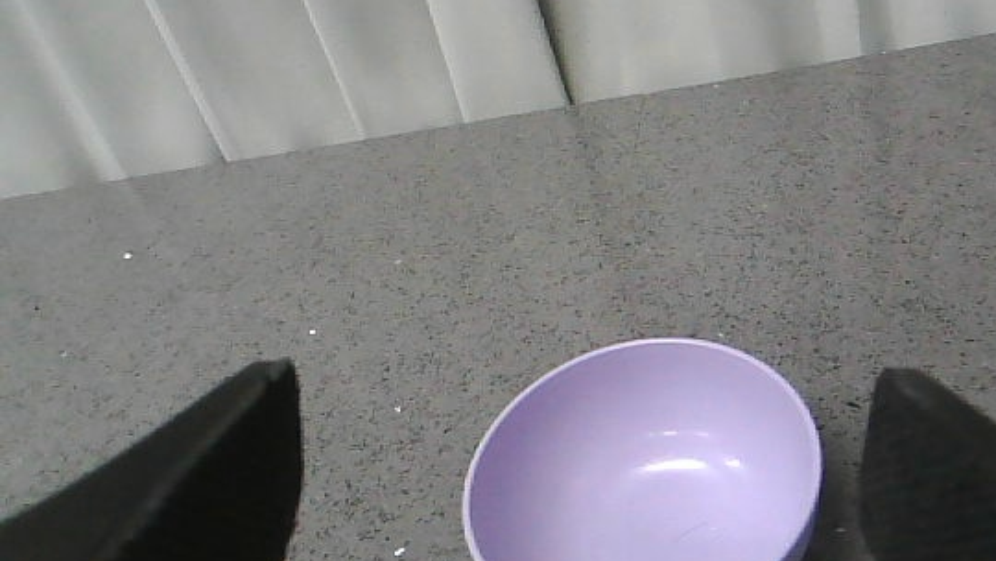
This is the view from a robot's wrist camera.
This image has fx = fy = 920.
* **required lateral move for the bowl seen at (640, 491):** right
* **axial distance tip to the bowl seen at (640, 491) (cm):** 20.9
